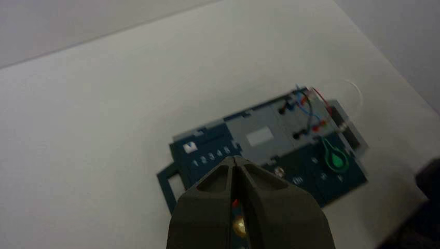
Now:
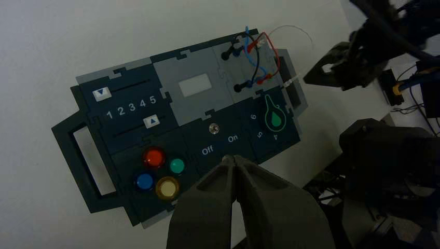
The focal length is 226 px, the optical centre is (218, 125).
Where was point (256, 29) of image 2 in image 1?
[305, 87]
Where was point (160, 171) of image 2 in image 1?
[236, 210]
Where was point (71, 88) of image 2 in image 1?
[169, 145]
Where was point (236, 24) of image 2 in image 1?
[287, 85]
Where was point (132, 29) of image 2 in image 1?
[206, 100]
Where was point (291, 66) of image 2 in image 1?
[344, 113]
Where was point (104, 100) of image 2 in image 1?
[192, 152]
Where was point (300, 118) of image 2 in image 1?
[363, 159]
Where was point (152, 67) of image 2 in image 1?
[225, 125]
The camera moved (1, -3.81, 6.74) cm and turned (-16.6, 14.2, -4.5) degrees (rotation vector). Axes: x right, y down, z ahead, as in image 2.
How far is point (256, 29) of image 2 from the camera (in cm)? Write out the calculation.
In image 1: (305, 87)
Lens distortion: small
With the camera's turn undone = (305, 87) rotated by (16.6, -14.2, 4.5) degrees = (255, 24)
Parallax in y = 24 - 29 = -5 px, too small to triangulate
Depth by eye ≈ 38.9 cm
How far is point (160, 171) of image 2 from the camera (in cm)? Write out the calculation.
In image 1: (236, 210)
Lens distortion: small
With the camera's turn undone = (236, 210) rotated by (16.6, -14.2, 4.5) degrees = (176, 140)
Parallax in y = 140 - 171 = -31 px
Pixels from centre = 140 - 125 = 15 px
Depth = (focal length × move down - pixels from centre × move ahead) / parallax = (226 × (-3.81) - 15 × 6.74) / (-31) = (-861.06 - 101.1) / (-31) = -962.16 / (-31) = 31.0 cm
